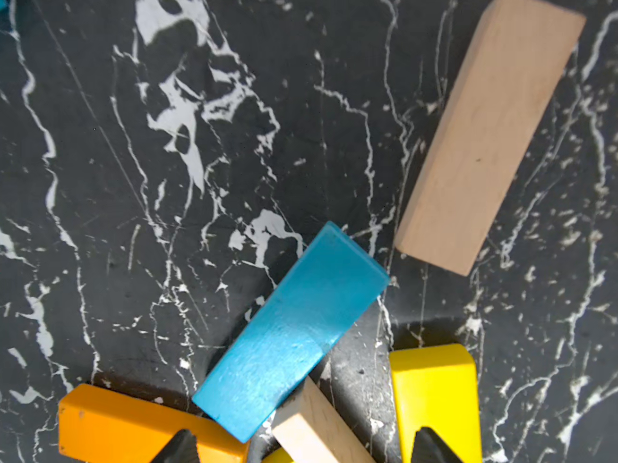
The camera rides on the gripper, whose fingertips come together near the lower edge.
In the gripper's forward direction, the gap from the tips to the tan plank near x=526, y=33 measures 2 inches.
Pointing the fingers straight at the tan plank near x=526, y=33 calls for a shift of 2 inches to the right and 4 inches up.
